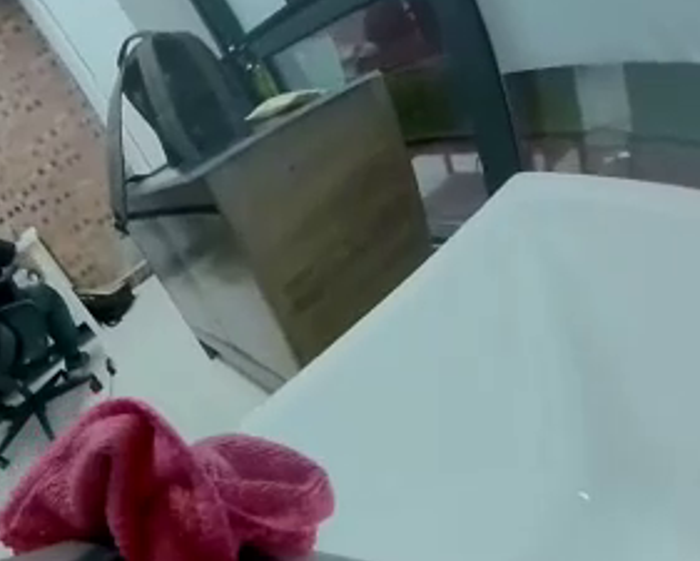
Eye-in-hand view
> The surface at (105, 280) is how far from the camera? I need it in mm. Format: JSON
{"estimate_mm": 1995}
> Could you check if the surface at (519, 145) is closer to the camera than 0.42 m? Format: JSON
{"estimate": false}
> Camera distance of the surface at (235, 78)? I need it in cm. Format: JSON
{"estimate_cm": 78.6}
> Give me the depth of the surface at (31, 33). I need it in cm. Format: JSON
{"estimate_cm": 154.4}
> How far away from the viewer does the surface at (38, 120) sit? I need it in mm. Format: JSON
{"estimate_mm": 1638}
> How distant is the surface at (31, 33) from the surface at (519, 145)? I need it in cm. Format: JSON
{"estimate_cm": 247.3}
